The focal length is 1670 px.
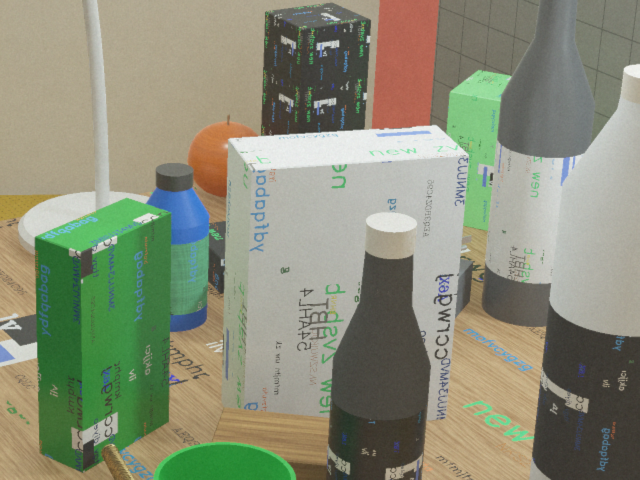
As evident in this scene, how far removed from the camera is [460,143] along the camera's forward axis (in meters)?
1.547

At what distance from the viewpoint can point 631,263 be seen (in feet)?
3.301

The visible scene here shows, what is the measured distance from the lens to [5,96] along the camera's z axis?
3.762 meters

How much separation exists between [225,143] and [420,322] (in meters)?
0.441

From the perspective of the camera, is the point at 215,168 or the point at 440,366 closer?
the point at 440,366

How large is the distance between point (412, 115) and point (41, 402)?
62.93 inches

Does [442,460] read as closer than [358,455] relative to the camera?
No

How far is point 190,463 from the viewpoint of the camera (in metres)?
1.034

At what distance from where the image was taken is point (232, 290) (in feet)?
3.875

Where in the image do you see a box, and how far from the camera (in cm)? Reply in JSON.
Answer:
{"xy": [103, 331], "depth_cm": 111.7}

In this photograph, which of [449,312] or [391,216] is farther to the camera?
[449,312]

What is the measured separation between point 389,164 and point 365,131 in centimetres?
5.8

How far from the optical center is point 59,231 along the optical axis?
1.104 metres

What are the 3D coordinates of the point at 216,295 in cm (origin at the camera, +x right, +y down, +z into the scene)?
(-8.8, 4.7, 141.1)

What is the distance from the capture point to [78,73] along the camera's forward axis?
148.16 inches

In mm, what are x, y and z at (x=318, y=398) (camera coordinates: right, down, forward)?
(-1, 113, 1192)

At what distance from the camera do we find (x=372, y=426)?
99.8 centimetres

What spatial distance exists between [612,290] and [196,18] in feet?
9.257
